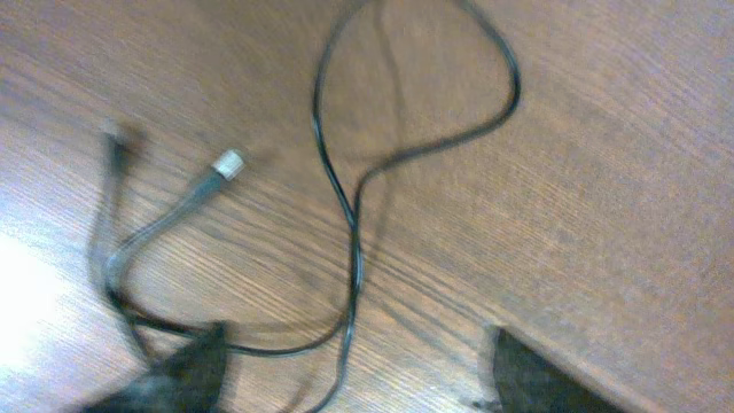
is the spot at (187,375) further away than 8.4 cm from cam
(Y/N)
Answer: N
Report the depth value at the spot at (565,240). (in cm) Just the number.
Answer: 20.2
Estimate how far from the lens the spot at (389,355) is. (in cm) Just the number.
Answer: 19.0
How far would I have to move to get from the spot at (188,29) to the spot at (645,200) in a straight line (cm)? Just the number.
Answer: 26.8
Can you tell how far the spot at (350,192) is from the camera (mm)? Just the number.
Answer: 196
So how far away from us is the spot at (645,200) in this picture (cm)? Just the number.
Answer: 20.8
